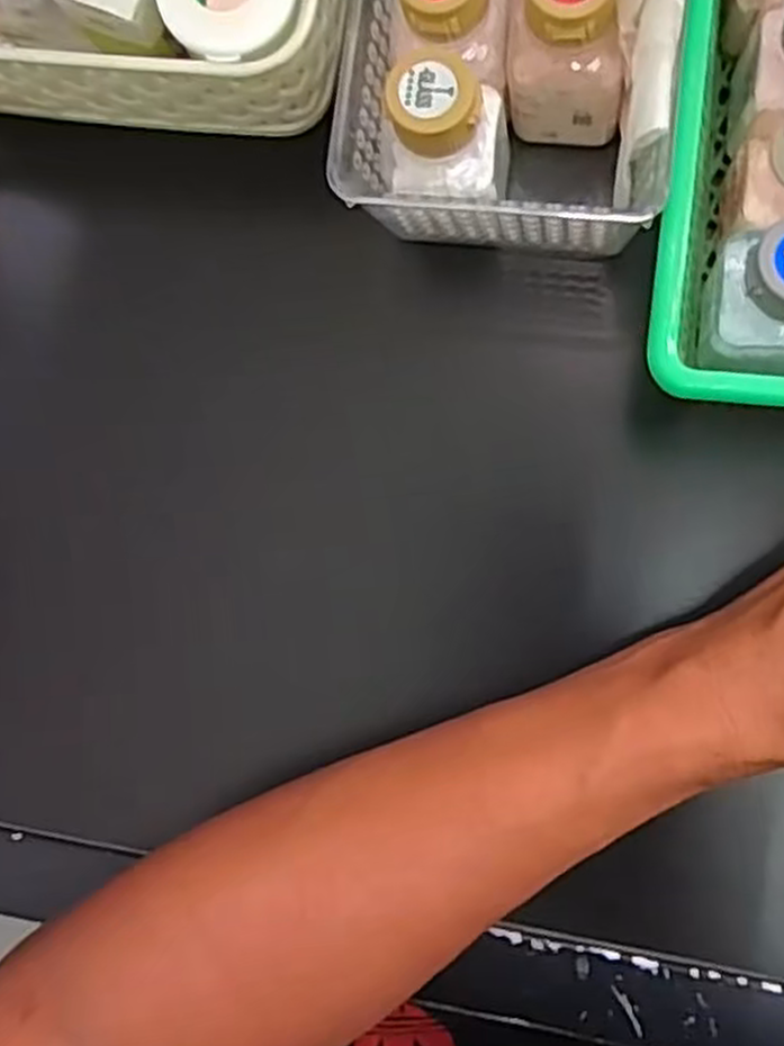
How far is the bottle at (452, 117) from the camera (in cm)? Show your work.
Edges: (441, 53), (441, 198)
Real size ≈ 5.2 cm
Size in the image = 198 - 53 = 145 px
Focal length ≈ 860 px
Depth = focal length × real size / size in the image = 860 × 5.2 / 145 = 30.8 cm
